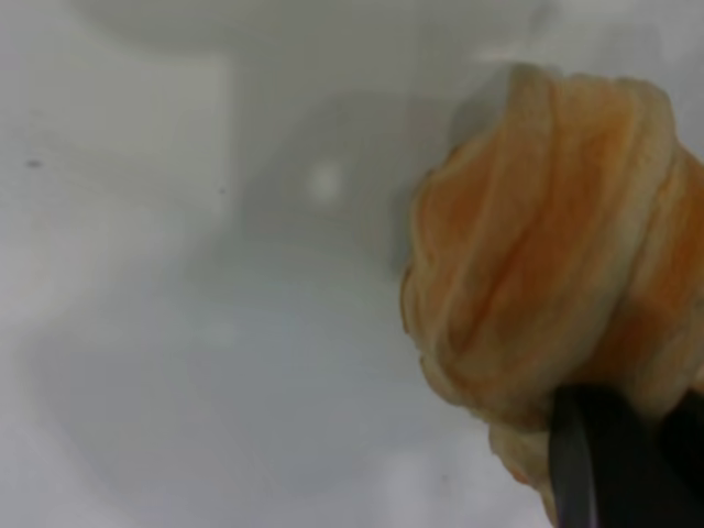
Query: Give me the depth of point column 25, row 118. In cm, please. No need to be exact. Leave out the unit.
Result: 14
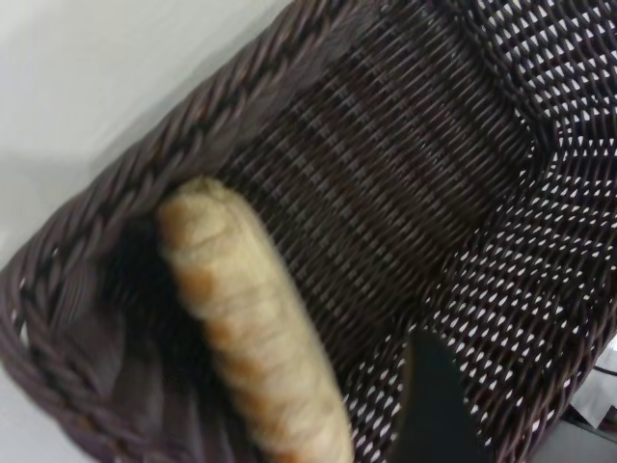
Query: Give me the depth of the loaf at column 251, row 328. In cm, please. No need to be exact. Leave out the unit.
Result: 25
